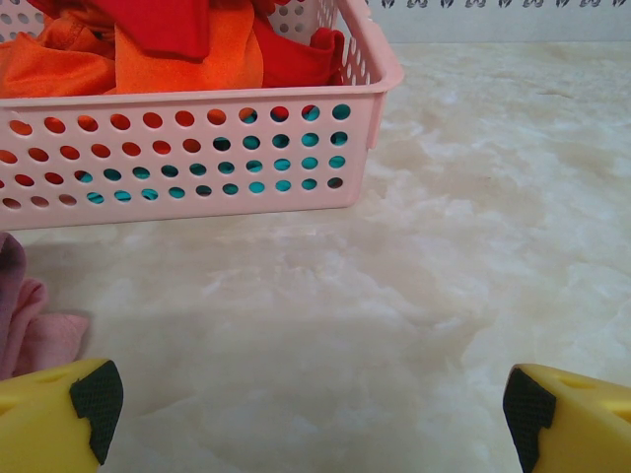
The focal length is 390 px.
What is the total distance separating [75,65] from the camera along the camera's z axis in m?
0.205

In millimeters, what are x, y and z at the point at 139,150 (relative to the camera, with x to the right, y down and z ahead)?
(-86, -45, 195)

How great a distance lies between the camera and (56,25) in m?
0.209

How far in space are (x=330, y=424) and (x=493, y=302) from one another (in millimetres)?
102

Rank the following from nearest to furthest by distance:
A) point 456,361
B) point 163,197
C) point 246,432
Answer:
point 246,432
point 456,361
point 163,197

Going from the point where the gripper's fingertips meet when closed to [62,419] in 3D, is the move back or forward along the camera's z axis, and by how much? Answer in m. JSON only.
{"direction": "back", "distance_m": 0.019}

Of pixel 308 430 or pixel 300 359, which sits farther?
pixel 300 359

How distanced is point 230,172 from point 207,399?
11.2cm

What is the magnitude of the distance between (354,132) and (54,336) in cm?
16.3

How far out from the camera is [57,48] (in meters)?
0.212

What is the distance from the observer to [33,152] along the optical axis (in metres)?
0.185

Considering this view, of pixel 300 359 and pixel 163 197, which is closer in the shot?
pixel 300 359

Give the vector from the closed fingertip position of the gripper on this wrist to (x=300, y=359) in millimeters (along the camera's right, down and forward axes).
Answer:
(-5, 19, 80)

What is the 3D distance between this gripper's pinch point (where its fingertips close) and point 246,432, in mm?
77

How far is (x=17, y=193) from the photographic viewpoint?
20.1 centimetres

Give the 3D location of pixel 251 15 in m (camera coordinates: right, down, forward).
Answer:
(-0.033, -0.129, 0.221)

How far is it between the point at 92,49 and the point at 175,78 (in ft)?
0.188

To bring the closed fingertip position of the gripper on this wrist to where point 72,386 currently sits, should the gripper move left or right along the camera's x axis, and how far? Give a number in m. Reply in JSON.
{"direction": "left", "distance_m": 0.049}

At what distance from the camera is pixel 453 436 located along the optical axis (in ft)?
0.500

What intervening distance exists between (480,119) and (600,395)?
281mm

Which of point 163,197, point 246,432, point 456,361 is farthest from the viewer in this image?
point 163,197

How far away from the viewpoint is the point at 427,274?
206mm

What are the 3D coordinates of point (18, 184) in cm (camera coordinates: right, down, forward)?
(-14.9, -2.8, 19.7)

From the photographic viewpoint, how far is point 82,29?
0.688 feet

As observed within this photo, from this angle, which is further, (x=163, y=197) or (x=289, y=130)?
(x=163, y=197)

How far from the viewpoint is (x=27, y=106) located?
0.165 m

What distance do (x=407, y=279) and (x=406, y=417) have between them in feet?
0.231
